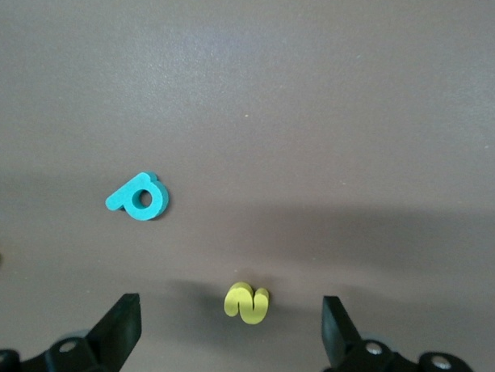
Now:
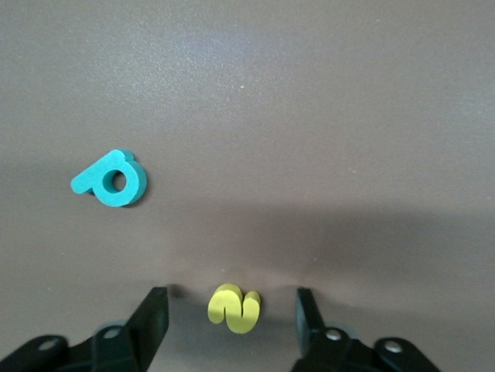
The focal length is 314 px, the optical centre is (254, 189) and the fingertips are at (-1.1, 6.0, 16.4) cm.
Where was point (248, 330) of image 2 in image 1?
[259, 321]
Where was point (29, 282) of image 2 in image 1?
[71, 286]
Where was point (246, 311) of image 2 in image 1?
[257, 305]
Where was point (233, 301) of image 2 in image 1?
[245, 297]
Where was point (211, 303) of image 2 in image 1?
[226, 299]
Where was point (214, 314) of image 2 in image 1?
[229, 308]
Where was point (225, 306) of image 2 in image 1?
[239, 301]
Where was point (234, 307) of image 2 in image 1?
[246, 302]
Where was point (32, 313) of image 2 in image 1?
[74, 312]
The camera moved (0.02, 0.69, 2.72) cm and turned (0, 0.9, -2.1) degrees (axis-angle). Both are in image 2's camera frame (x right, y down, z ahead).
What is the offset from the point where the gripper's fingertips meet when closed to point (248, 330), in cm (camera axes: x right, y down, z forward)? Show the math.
Match in image 1: (259, 321)
Lens distortion: small
Corrected for the turn = (259, 321) rotated by (0, -0.9, 2.1) degrees = (249, 321)
Shift in y = 321 − 330 = -9 px, too small to triangulate
Estimated depth ≈ 15.0 cm
Right of the camera = (x − centre x) × depth / focal length = (248 − 254) × 15.0 / 314 = -0.3 cm
Down from the camera = (y − centre y) × depth / focal length = (330 − 189) × 15.0 / 314 = 6.7 cm
Offset = (right, down, depth) − fingertips = (-0.3, 6.7, 15.0) − (-1.1, 6.0, 16.4) = (0.8, 0.7, -1.4) cm
Is that point where the fingertips would close? yes
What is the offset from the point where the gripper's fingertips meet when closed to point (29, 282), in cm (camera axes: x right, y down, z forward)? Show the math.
Match in image 1: (71, 286)
Lens distortion: small
Corrected for the turn = (71, 286) rotated by (0, -0.9, 2.1) degrees = (61, 280)
Shift in x = 61 − 29 = 32 px
Pixels from centre = 61 − 254 = -193 px
Depth = (focal length × move right − pixels from centre × move ahead) / shift = (314 × 0.02 − (-193) × 2.72) / 32 = (6.28 − (-524.96)) / 32 = 531.24 / 32 = 16.6 cm
Right of the camera ≈ -12.1 cm
Down from the camera ≈ 5.0 cm
Offset = (right, down, depth) − fingertips = (-12.1, 5.0, 16.6) − (-1.1, 6.0, 16.4) = (-11.0, -1.0, 0.2) cm
Is that point where the fingertips would close? no
